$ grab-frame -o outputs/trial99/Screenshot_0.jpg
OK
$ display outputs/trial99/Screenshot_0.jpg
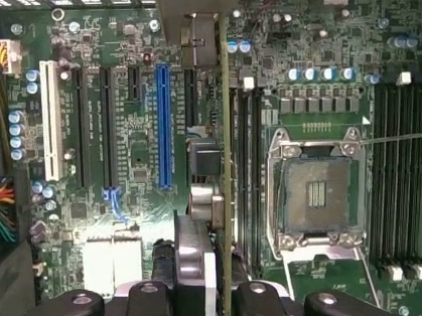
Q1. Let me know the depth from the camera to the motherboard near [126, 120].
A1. about 0.290 meters

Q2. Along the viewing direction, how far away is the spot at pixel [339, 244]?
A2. about 0.318 meters

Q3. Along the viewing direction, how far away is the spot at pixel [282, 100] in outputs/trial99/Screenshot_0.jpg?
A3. about 0.296 meters

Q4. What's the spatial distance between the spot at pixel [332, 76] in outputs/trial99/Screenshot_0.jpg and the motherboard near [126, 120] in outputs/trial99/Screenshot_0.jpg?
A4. about 0.155 meters

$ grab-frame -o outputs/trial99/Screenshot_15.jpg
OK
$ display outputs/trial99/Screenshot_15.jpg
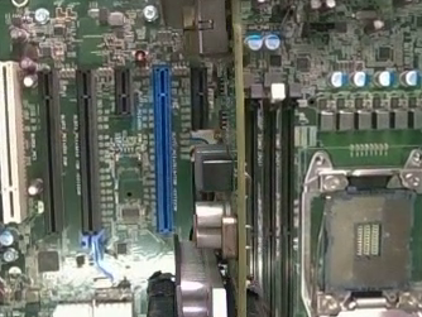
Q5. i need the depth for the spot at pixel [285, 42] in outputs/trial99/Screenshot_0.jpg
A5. about 0.294 meters

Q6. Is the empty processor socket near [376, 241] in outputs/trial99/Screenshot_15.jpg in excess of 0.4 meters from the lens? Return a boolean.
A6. false

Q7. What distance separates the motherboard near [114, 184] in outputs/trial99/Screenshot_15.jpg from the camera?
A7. about 0.275 meters

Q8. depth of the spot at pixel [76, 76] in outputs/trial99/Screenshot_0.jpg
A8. about 0.274 meters

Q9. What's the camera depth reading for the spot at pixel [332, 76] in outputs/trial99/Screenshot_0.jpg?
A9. about 0.295 meters

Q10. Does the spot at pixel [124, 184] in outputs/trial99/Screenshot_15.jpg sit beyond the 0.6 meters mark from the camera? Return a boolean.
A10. false

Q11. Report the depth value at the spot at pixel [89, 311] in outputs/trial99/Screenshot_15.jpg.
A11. about 0.280 meters

